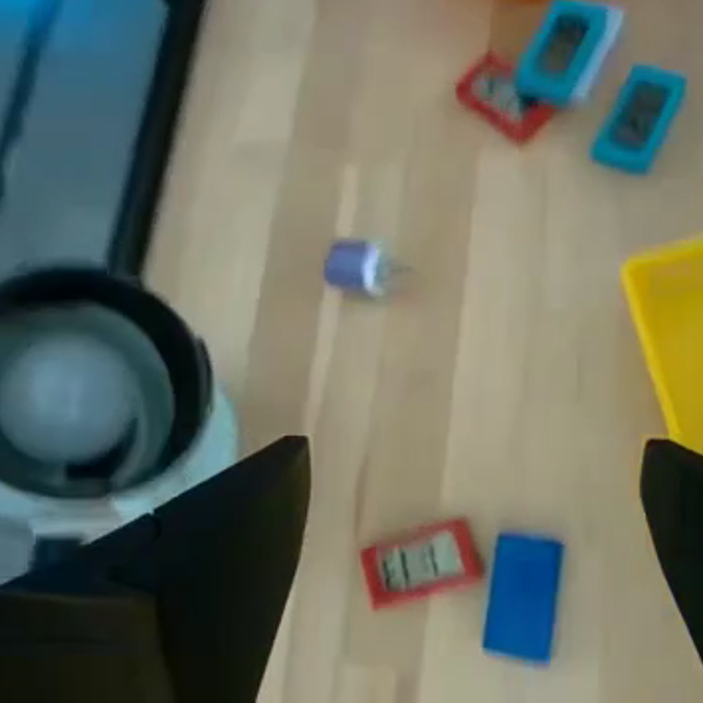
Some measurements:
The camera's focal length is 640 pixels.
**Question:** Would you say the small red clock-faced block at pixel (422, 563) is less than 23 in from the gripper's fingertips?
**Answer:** Yes

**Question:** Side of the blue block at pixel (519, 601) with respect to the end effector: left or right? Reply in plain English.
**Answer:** To line up with the blue block at pixel (519, 601), the gripper must shift right.

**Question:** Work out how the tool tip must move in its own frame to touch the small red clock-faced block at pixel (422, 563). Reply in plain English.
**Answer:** In gripper coordinates, the offset from the fingertips to the small red clock-faced block at pixel (422, 563) is 0.6 cm to the left, 17.4 cm down and 19.6 cm forward.

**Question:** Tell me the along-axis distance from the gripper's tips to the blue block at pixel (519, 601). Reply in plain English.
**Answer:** The remaining forward travel before the fingers are even with the blue block at pixel (519, 601) is 17.1 cm.

